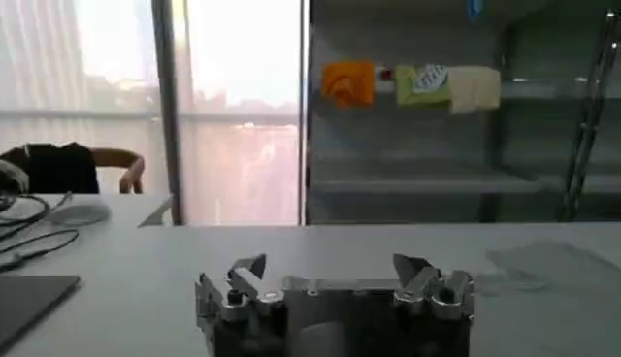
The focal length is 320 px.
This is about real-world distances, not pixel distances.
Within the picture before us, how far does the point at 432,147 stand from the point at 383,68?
0.444 meters

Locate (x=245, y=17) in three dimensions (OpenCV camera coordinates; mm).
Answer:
(-324, -803, 1554)

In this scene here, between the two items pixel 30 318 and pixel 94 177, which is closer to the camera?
pixel 30 318

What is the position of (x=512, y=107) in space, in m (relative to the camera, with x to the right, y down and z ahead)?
(0.941, -0.352, 1.486)

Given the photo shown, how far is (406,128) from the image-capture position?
59.54 inches

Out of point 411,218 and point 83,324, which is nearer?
point 83,324

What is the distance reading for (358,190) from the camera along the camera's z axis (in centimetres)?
117.5

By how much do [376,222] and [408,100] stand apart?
2.289 ft

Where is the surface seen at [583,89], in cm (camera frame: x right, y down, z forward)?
(91.7, -31.3, 107.1)

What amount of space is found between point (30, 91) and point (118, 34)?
0.553 m

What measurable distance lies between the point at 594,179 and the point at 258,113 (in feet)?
5.034

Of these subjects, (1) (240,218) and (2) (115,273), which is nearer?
(2) (115,273)

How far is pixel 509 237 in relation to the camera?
0.604 metres

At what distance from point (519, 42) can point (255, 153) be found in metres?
1.356

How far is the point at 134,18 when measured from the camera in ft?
5.122

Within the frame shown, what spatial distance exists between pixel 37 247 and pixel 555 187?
1512 millimetres

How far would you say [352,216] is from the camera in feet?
5.217

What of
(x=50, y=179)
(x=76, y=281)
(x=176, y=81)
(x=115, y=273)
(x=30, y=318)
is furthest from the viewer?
(x=176, y=81)

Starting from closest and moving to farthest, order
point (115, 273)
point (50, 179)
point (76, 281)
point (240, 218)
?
point (76, 281) → point (115, 273) → point (50, 179) → point (240, 218)

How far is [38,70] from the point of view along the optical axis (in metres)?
1.603

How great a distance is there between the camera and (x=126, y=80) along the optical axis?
1635 millimetres

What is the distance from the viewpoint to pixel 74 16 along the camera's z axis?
60.94 inches

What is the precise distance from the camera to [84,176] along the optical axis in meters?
1.473
